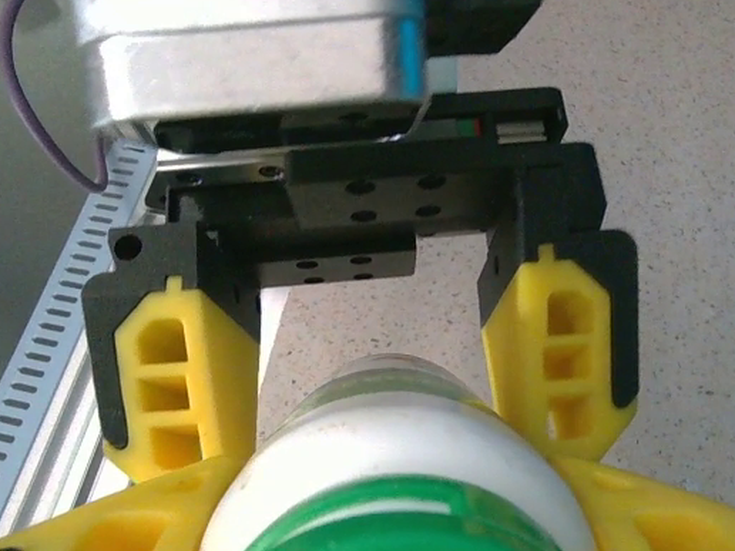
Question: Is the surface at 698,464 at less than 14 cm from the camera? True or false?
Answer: false

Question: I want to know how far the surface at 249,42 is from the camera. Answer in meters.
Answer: 0.065 m

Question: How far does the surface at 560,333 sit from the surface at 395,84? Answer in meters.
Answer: 0.084 m

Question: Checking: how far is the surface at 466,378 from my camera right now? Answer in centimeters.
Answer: 37.0 cm

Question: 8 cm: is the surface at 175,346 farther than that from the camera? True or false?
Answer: true

